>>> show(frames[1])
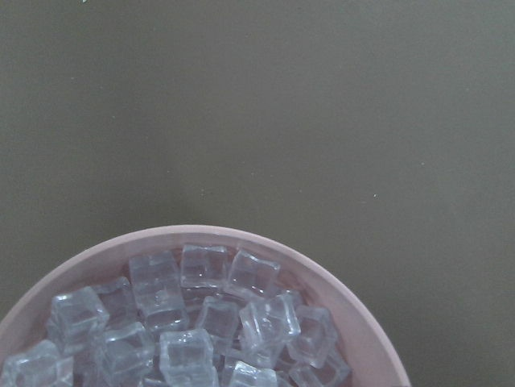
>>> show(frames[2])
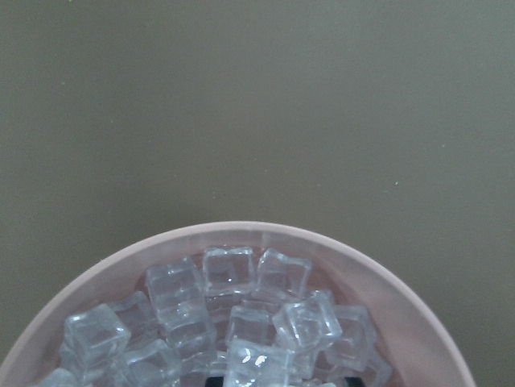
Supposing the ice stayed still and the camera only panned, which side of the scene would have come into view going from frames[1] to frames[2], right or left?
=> Left
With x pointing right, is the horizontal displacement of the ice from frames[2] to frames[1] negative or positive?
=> Negative
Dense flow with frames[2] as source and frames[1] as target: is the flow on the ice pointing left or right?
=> Left
